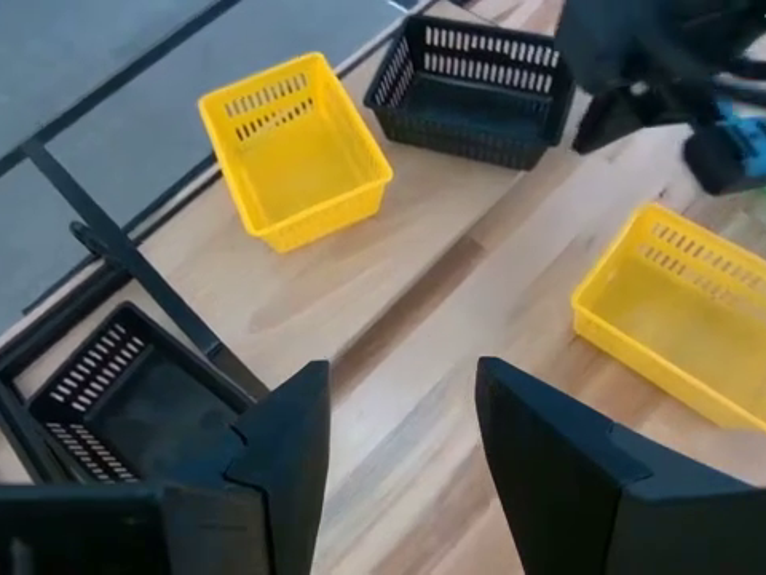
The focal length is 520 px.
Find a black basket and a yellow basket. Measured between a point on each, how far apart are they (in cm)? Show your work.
Black basket: at (134, 406), depth ≈ 43.4 cm
Yellow basket: at (720, 326), depth ≈ 40.7 cm
Difference in the image plane ≈ 48.1 cm
Depth difference = 43.4 − 40.7 = 2.7 cm
Total distance = √(difference in the image plane² + depth difference²) = √(48.1² + 2.7²) = 48.2 cm
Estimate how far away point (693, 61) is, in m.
0.270
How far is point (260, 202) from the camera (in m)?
0.451
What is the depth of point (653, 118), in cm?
30.6
